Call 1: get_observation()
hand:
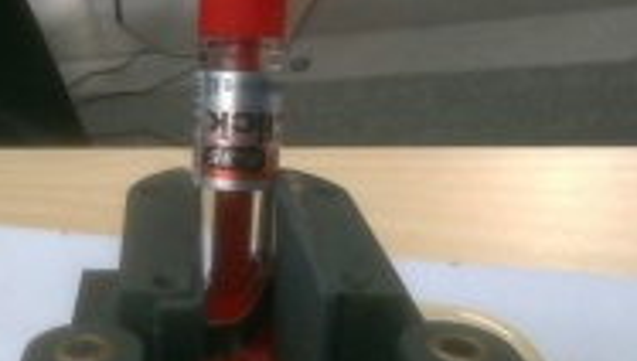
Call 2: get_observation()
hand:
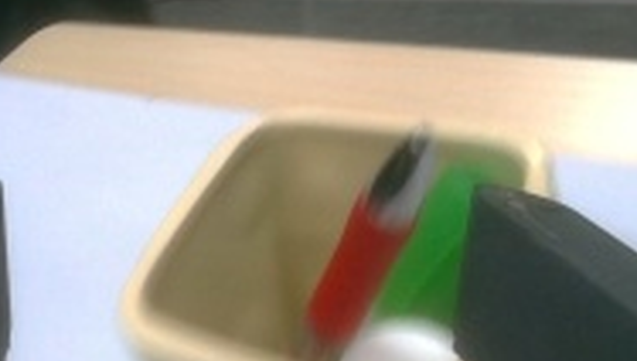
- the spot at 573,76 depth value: 41.0 cm.
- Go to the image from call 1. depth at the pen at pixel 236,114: 9.1 cm.
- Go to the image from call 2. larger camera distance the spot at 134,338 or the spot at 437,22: The spot at 437,22.
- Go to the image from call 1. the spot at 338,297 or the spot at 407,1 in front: The spot at 338,297.
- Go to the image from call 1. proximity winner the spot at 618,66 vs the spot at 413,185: The spot at 413,185.
